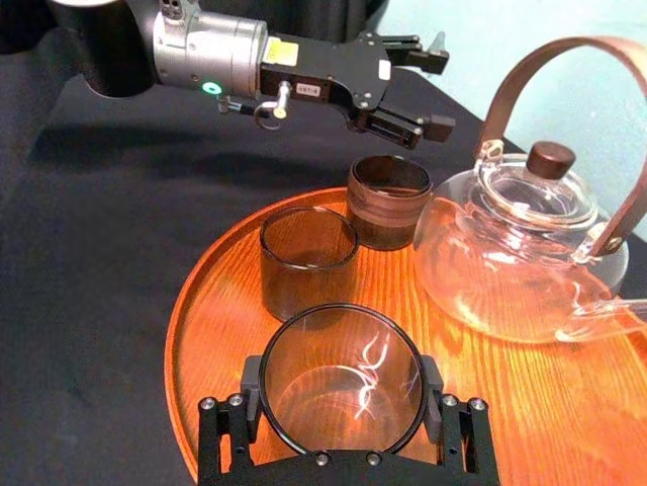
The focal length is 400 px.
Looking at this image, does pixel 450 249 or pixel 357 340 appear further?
pixel 450 249

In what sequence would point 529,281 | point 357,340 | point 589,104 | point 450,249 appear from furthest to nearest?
point 589,104 → point 450,249 → point 529,281 → point 357,340

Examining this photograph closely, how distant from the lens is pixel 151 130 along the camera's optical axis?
0.499 metres

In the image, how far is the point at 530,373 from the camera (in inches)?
10.34

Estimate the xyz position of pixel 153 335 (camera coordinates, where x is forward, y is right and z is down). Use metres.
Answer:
(0.268, -0.117, 0.059)

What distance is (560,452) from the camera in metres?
0.224

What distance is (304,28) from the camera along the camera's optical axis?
0.914 meters

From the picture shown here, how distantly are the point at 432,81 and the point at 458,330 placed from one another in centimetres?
58.1

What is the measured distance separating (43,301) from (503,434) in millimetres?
319

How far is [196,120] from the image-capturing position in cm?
52.9

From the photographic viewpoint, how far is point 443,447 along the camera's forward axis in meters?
0.143

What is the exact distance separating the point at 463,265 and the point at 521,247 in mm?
38

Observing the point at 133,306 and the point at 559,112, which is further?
the point at 559,112

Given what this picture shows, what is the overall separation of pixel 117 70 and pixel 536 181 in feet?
1.008

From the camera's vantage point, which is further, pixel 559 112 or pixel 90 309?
pixel 559 112

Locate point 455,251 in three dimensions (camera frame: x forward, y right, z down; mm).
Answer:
(273, 89, 2)

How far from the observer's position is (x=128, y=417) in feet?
0.738

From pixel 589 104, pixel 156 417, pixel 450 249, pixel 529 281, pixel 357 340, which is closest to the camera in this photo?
pixel 357 340

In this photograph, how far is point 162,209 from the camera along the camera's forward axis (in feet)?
1.232

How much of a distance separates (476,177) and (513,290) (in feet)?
0.278

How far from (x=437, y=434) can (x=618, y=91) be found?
1.422ft

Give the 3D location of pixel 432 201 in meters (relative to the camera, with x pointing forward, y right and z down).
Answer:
(0.299, 0.080, -0.035)

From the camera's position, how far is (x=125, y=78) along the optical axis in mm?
300
